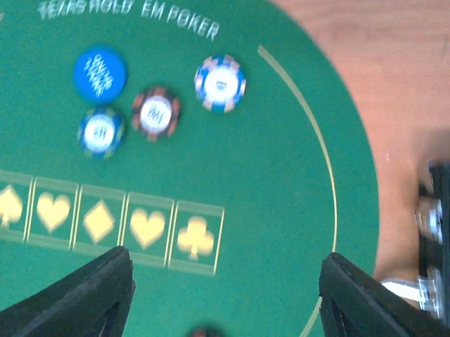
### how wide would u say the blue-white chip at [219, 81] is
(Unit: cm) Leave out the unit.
4.2

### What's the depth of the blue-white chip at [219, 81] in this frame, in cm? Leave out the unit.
22.9

